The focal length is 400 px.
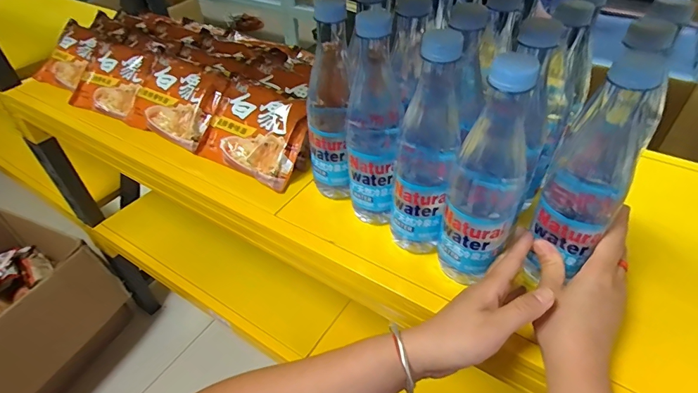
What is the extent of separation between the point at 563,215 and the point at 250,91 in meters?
0.439

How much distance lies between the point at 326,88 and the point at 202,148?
10.01 inches

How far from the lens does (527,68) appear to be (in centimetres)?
27.2

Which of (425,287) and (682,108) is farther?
(682,108)

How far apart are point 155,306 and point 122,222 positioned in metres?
0.366

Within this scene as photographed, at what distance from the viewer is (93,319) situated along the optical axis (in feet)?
3.385

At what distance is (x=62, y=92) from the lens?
0.729 meters

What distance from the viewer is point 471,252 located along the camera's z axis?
376 mm

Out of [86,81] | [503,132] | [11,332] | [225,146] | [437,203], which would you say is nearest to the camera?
[503,132]

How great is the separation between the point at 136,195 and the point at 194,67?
2.057ft

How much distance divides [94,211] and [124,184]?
9.8 centimetres

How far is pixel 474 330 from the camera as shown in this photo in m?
0.311

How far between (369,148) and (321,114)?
2.66 inches

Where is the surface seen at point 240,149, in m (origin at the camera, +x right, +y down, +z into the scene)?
(-0.150, -0.064, 0.556)

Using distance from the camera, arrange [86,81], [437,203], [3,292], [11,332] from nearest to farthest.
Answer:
[437,203] → [86,81] → [11,332] → [3,292]

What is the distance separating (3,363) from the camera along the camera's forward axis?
889 millimetres

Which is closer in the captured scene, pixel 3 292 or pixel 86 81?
pixel 86 81

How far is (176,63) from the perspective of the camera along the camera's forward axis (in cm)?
64.6

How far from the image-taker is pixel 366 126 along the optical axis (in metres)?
0.422

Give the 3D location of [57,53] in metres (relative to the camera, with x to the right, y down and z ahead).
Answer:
(-0.552, -0.269, 0.763)

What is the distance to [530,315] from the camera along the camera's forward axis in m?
0.313

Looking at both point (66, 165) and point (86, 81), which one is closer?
point (86, 81)

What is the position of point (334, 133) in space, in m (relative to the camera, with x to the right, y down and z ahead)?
(-0.016, -0.071, 0.452)
